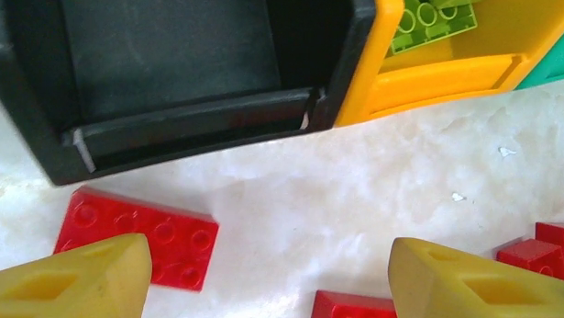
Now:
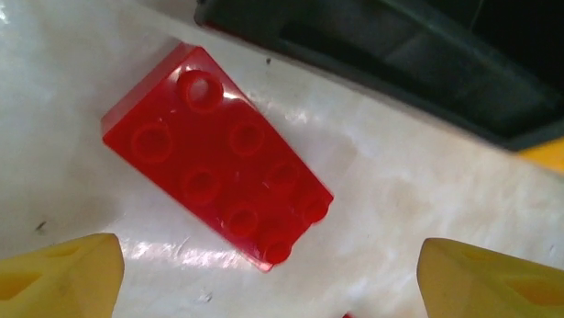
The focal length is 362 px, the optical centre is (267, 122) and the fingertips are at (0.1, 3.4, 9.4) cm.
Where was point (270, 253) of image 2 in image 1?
[191, 280]
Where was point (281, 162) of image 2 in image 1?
[156, 226]
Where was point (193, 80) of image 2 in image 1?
[77, 212]
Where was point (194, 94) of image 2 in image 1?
[84, 217]
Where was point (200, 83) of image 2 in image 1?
[84, 210]
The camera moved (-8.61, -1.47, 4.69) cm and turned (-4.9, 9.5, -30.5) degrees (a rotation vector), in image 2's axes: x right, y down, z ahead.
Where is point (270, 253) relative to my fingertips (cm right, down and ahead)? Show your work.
Same point in image 1: (191, 280)
Lens distortion: small
Corrected for the turn = (191, 280) rotated by (4.9, -9.5, 30.5) degrees = (65, 177)
Parallax in x = 65 - 270 = -205 px
Pixels from centre = 65 - 267 = -202 px
Depth = (focal length * move right - pixels from centre * move ahead) / parallax = (362 * (-8.61) - (-202) * 4.69) / (-205) = (-3116.82 - (-947.38)) / (-205) = -2169.44 / (-205) = 10.6 cm
Right of the camera = (x - centre x) * depth / focal length = (270 - 267) * 10.6 / 362 = 0.1 cm
Down from the camera = (y - centre y) * depth / focal length = (253 - 122) * 10.6 / 362 = 3.8 cm
From the fingertips = (right, down, depth) - fingertips = (0.1, 3.8, 10.6) - (0.1, 3.4, 9.4) = (0.0, 0.4, 1.2) cm
Between the fingers? maybe
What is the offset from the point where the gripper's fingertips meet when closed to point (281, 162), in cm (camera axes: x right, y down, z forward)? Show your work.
Same point in image 1: (156, 226)
Lens distortion: small
Corrected for the turn = (156, 226) rotated by (4.9, -9.5, 30.5) degrees = (58, 110)
Parallax in x = 58 - 281 = -223 px
Pixels from centre = 58 - 267 = -209 px
Depth = (focal length * move right - pixels from centre * move ahead) / parallax = (362 * (-8.61) - (-209) * 4.69) / (-223) = (-3116.82 - (-980.21)) / (-223) = -2136.61 / (-223) = 9.6 cm
Right of the camera = (x - centre x) * depth / focal length = (281 - 267) * 9.6 / 362 = 0.4 cm
Down from the camera = (y - centre y) * depth / focal length = (162 - 122) * 9.6 / 362 = 1.1 cm
From the fingertips = (right, down, depth) - fingertips = (0.4, 1.1, 9.6) - (0.1, 3.4, 9.4) = (0.3, -2.3, 0.2) cm
Between the fingers? no
